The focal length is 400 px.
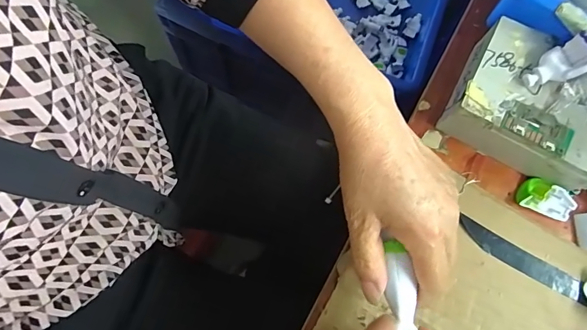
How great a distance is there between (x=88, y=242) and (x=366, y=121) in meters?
0.230

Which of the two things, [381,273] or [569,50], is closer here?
[381,273]

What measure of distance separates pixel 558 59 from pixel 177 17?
2.408 ft

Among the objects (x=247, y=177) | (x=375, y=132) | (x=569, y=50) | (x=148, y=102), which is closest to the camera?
(x=375, y=132)

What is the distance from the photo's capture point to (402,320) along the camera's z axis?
255 mm

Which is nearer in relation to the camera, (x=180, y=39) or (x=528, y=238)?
(x=528, y=238)

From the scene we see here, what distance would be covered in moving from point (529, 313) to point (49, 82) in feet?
1.189

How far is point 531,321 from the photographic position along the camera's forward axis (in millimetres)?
313

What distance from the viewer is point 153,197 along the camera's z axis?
0.357 m

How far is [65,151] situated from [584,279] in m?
0.386

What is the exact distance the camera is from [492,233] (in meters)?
0.330

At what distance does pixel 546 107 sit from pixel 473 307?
0.167m

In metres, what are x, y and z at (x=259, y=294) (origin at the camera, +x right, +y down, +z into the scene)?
(-0.038, 0.142, 0.443)

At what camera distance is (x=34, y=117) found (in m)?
0.196

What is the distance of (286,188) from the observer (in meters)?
0.475

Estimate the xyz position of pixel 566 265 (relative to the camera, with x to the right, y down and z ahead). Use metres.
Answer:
(0.222, 0.082, 0.325)

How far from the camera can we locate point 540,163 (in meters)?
0.323

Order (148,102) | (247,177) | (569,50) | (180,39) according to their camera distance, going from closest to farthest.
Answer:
(569,50)
(148,102)
(247,177)
(180,39)

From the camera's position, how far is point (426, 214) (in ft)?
0.798

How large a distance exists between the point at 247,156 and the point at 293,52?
224mm

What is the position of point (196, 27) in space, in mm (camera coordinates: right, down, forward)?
(-203, -286, 843)

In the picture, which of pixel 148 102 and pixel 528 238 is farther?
pixel 148 102

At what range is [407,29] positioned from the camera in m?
0.713
